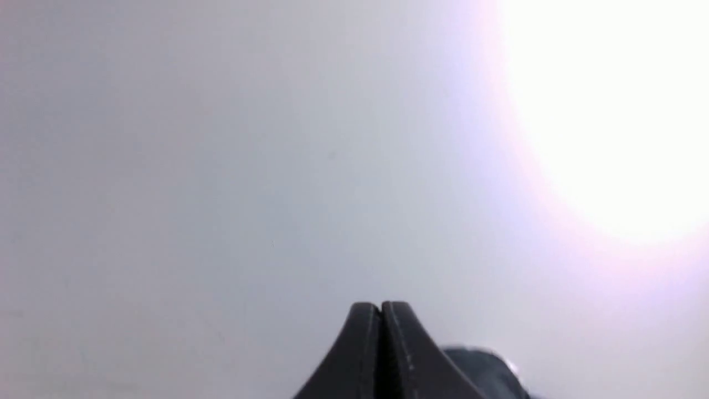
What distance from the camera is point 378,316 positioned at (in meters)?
0.11

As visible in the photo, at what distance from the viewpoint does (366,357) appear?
88mm

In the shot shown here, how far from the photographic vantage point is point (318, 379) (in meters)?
0.08

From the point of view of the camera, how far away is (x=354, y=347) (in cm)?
9.1

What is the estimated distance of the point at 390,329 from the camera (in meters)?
0.10

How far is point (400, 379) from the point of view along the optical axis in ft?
0.27

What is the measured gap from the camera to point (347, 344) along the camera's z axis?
0.09 meters
